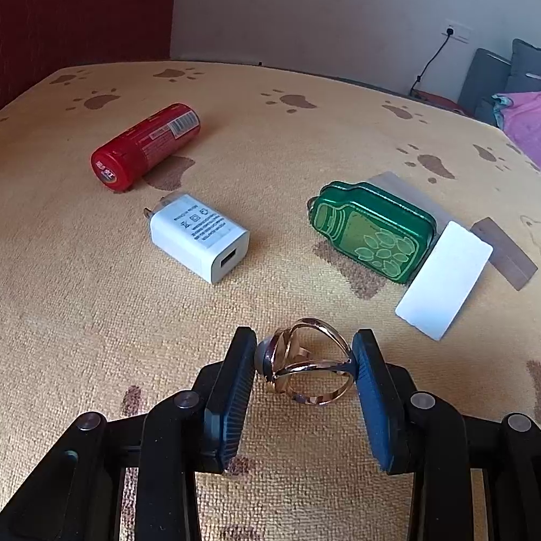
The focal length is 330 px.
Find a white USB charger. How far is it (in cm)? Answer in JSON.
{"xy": [199, 238], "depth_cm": 15.0}
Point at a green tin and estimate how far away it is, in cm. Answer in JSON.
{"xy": [372, 233], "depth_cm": 17.0}
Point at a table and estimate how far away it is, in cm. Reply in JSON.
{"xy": [32, 344], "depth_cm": 11.1}
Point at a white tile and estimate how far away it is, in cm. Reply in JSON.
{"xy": [445, 287], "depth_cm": 16.4}
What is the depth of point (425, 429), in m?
0.069
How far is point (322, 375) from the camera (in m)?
0.132
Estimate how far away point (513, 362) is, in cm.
15.9
